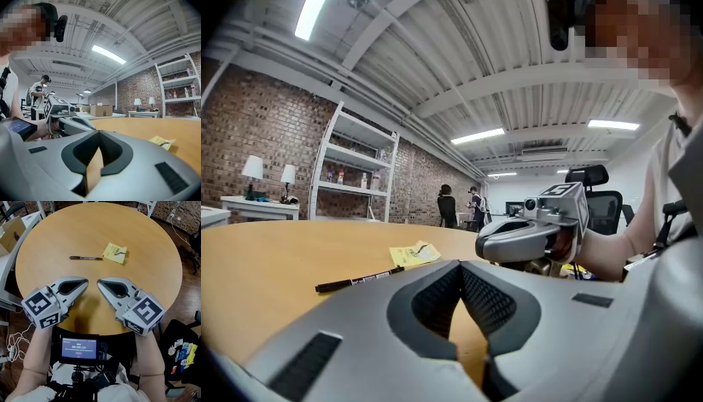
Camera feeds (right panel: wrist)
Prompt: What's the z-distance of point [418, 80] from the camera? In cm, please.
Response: About 162.8 cm.

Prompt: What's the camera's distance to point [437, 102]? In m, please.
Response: About 1.963 m.

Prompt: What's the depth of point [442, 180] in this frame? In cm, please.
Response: About 376.8 cm.

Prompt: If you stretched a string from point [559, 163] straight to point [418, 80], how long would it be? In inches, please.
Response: About 199.2 in.

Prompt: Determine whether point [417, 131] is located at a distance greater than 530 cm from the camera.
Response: No.

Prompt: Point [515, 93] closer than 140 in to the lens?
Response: Yes.

